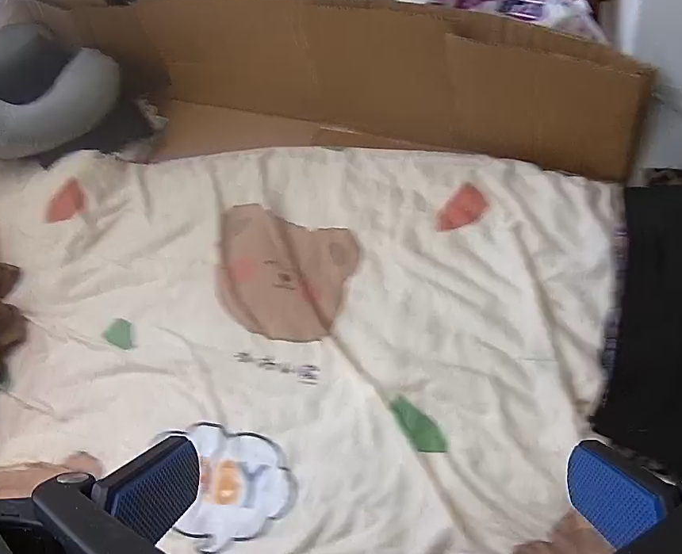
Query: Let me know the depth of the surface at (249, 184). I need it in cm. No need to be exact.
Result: 79 centimeters
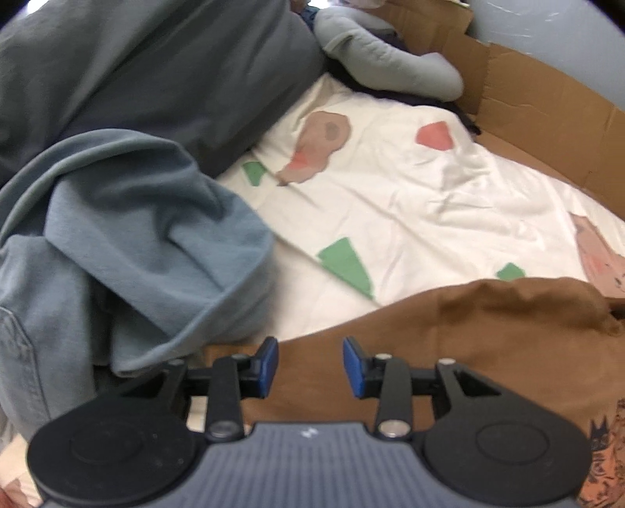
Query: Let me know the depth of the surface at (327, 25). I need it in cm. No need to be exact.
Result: 33 centimeters
